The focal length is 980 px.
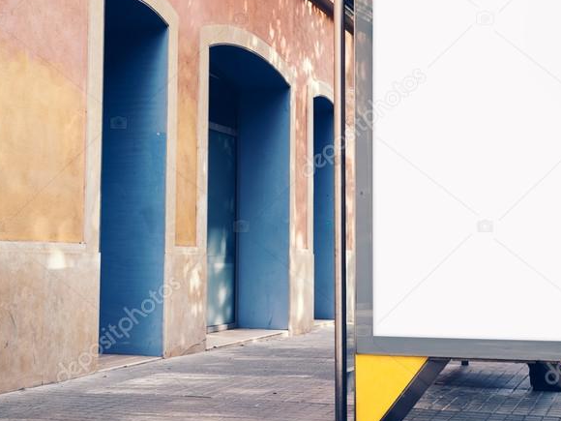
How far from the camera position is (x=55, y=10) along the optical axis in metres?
8.70

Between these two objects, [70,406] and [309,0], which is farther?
[309,0]

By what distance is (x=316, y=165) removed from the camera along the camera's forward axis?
1686 centimetres

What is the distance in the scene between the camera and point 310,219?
49.4 ft

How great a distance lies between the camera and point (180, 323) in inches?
430

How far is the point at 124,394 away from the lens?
8.13m

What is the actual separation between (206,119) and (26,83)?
3.62 metres

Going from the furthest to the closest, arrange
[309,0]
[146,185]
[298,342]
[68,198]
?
[309,0] > [298,342] > [146,185] > [68,198]

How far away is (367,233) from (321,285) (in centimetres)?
1140

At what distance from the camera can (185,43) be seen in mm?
11166

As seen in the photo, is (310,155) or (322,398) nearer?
(322,398)

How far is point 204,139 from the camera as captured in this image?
1163 cm

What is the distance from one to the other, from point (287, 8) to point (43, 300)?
24.6ft

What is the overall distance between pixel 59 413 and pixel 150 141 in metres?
4.10

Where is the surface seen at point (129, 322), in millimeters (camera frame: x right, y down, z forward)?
(-1629, 1207, 10629)

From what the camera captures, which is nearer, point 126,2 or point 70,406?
point 70,406

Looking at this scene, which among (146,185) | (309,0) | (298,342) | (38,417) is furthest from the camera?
(309,0)

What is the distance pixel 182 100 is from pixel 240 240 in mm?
3715

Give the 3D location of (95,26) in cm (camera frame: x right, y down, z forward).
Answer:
(-176, -175, 929)

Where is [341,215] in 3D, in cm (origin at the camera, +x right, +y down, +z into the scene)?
(39, 3, 616)

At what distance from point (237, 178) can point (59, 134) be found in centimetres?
587

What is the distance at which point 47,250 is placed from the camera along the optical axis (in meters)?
8.48

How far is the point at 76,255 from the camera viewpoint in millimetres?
8918
